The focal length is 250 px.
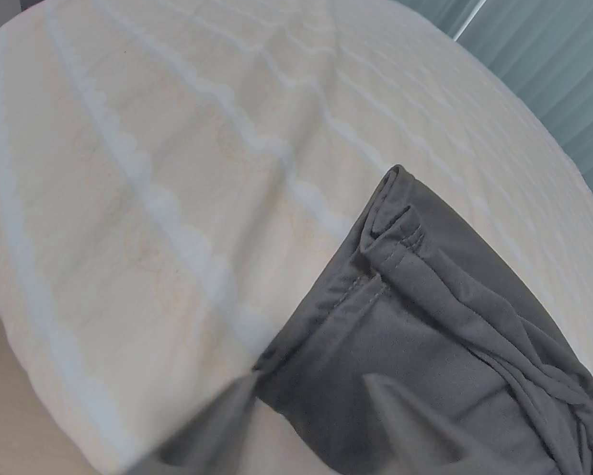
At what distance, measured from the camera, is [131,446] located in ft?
0.231

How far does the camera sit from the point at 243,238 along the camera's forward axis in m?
0.127

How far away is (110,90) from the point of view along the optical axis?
0.147m

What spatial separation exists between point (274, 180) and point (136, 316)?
0.103 metres

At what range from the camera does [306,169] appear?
161mm

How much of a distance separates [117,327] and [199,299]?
0.039 metres

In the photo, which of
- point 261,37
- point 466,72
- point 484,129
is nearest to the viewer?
point 261,37

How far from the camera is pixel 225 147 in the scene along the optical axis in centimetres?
15.0

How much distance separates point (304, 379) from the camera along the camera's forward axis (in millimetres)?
109

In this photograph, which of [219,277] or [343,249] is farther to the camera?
[343,249]

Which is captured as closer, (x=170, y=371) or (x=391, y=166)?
(x=170, y=371)

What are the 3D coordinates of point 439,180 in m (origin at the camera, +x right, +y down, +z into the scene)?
(0.134, -0.055, 0.211)

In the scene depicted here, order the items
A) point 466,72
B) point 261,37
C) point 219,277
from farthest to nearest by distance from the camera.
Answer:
point 466,72 → point 261,37 → point 219,277

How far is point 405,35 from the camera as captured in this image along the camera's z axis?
1.577 feet

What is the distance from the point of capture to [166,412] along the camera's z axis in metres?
0.081

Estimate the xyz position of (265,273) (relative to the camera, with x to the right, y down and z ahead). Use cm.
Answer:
(-1.5, 1.8, 12.2)

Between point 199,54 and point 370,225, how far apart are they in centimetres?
21.5

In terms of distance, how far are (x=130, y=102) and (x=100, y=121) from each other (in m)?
0.026

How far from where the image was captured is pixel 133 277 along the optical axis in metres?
0.102

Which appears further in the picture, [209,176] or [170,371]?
[209,176]

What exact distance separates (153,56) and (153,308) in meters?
0.217

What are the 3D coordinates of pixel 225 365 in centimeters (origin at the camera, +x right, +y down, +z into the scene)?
(-3.1, 5.5, 9.8)

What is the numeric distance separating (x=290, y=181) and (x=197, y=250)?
69 millimetres
